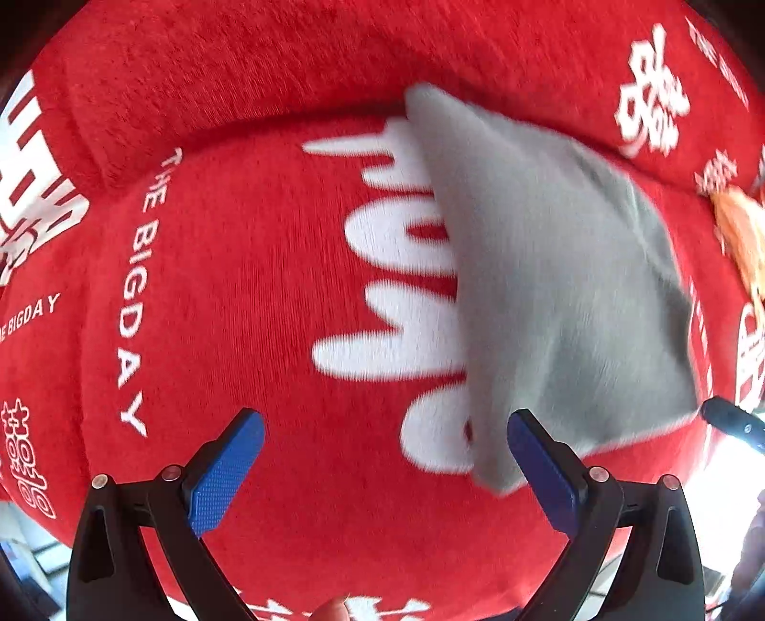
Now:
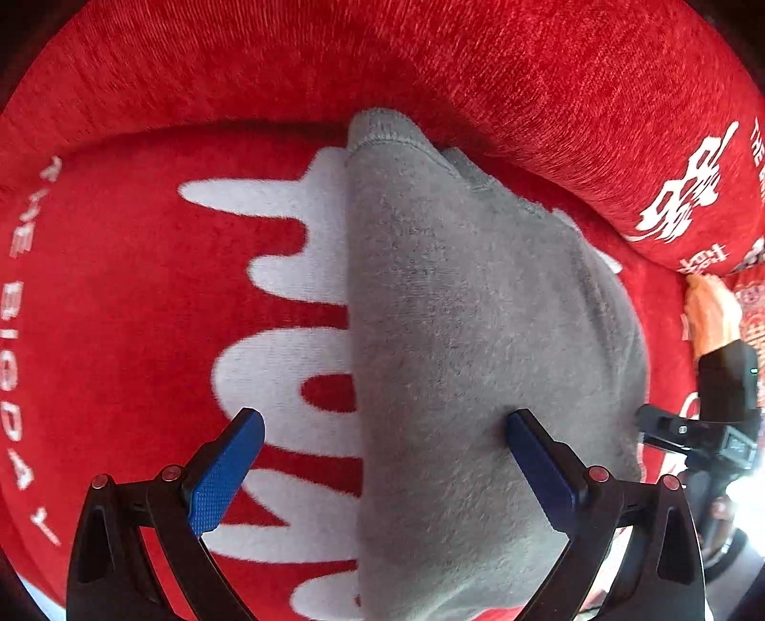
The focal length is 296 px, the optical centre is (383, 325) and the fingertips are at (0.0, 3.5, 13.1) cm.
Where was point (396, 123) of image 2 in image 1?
[433, 93]
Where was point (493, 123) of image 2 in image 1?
[483, 79]
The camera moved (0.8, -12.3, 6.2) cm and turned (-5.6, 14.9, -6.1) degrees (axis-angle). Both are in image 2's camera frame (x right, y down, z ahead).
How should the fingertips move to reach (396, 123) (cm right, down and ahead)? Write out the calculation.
In image 1: (433, 93)
Lens distortion: too large to triangulate
Depth ≈ 12.0 cm
Right of the camera ≈ 0.6 cm
Down from the camera ≈ -9.9 cm
Offset = (right, down, depth) - fingertips = (0.6, -9.9, 12.0) - (0.0, 3.5, 13.1) = (0.6, -13.4, -1.1) cm
If I closed now, would that point be between the fingertips? no
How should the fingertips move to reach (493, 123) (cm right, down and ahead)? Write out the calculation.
In image 1: (483, 79)
Lens distortion: too large to triangulate
Depth ≈ 11.6 cm
Right of the camera ≈ 5.5 cm
Down from the camera ≈ -10.2 cm
Offset = (right, down, depth) - fingertips = (5.5, -10.2, 11.6) - (0.0, 3.5, 13.1) = (5.5, -13.7, -1.5) cm
If I closed now, would that point be between the fingertips? no
